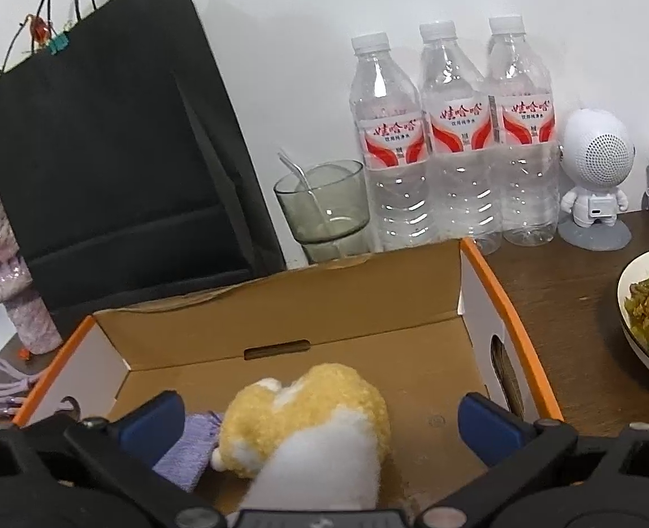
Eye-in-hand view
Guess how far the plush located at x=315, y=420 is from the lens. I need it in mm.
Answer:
Roughly 184 mm.
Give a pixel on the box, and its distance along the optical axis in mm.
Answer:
x=299, y=318, 331 mm
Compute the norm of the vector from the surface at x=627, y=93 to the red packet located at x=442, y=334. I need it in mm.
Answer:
I don't see a red packet.
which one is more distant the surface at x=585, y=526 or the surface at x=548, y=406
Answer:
The surface at x=548, y=406, I'd say.
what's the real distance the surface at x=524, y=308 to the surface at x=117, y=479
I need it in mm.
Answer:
Estimated: 328 mm.
